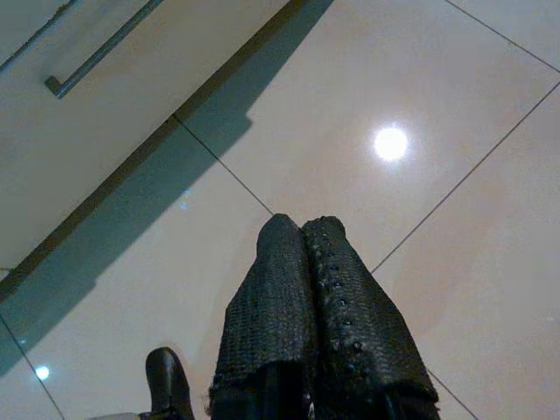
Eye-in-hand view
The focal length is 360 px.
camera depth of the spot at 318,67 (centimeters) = 74
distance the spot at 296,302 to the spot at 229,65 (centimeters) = 78
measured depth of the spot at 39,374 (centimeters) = 70
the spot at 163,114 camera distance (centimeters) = 64
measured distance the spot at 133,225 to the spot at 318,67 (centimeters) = 50
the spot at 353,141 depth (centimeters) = 70
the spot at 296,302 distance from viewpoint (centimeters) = 6
